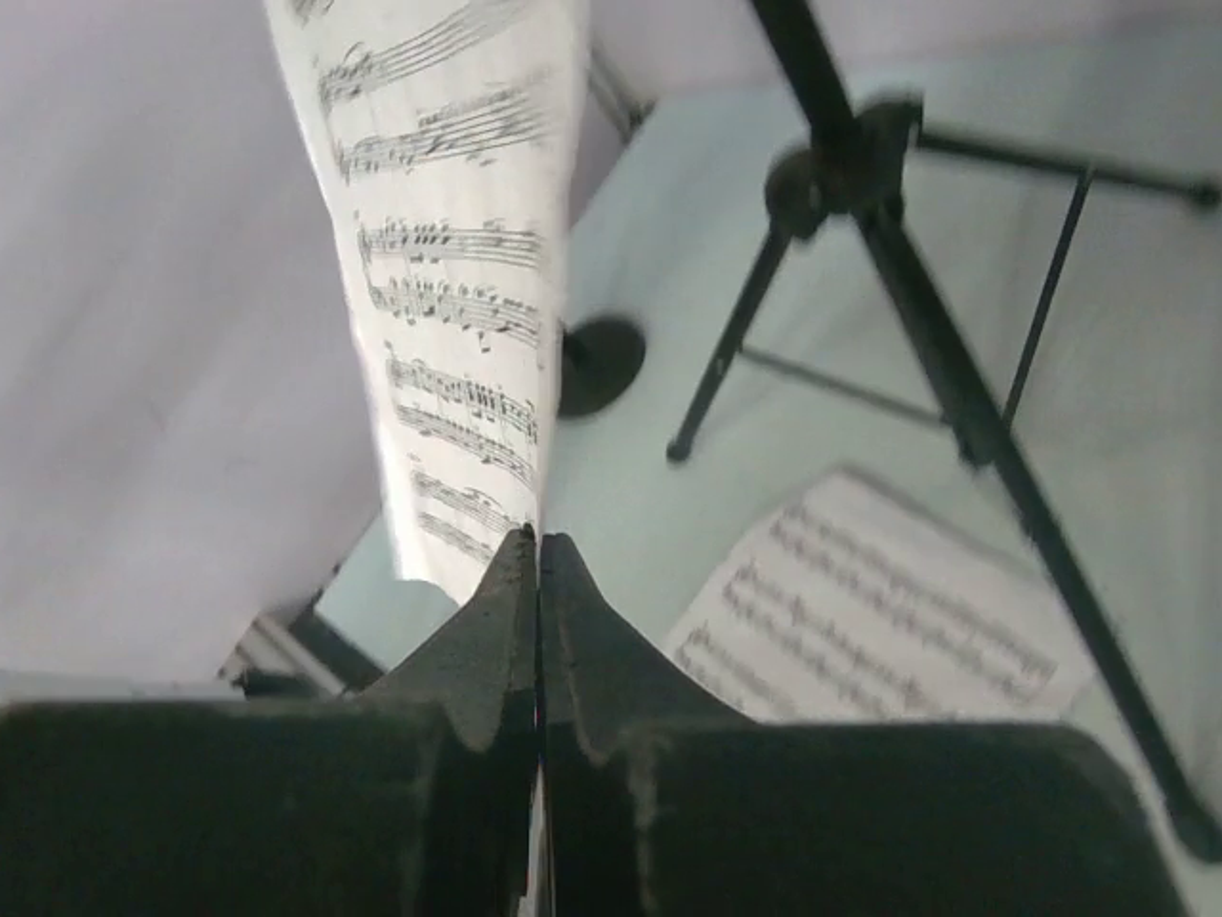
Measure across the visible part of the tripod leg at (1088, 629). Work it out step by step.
Actual size ≈ 30.5 cm
Opposite edges: (868, 213), (1213, 863)
Apparent size = sqrt((1213 - 868)^2 + (863 - 213)^2) = 736 px
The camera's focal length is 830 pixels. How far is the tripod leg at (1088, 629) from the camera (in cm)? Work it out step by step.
Depth = focal length * actual size / apparent size = 830 * 30.5 / 736 = 34.4 cm
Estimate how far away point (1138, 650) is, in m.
0.40
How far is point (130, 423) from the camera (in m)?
0.75
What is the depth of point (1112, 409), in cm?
46.9
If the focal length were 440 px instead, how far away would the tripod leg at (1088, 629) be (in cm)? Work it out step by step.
Depth = focal length * actual size / apparent size = 440 * 30.5 / 736 = 18.2 cm
